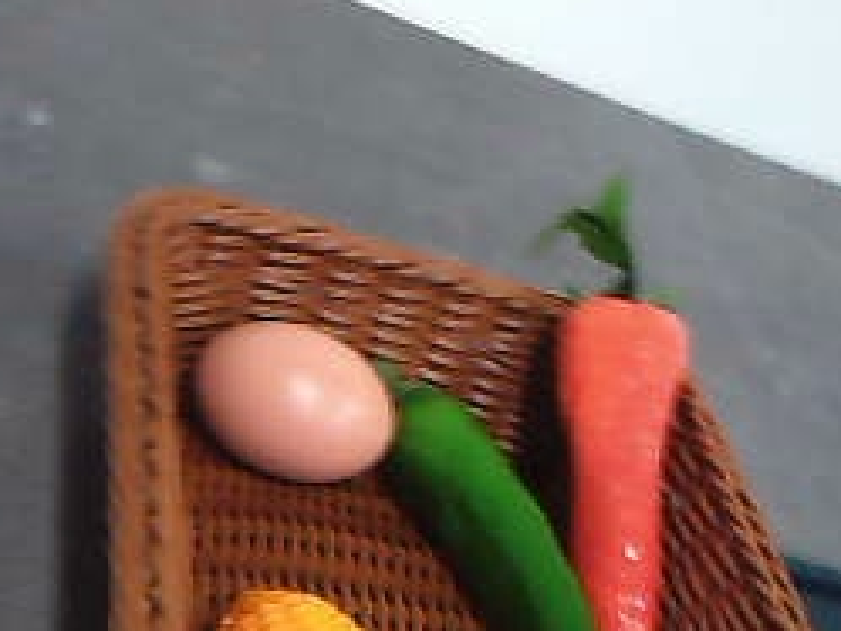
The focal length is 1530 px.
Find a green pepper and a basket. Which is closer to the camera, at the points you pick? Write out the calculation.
Green pepper: at (504, 565), depth ≈ 43.2 cm
Basket: at (167, 625), depth ≈ 31.9 cm
Compare the depths: 31.9 < 43.2
Closer: basket
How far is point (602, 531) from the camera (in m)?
0.448
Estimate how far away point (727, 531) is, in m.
0.454
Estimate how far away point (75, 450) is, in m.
0.439
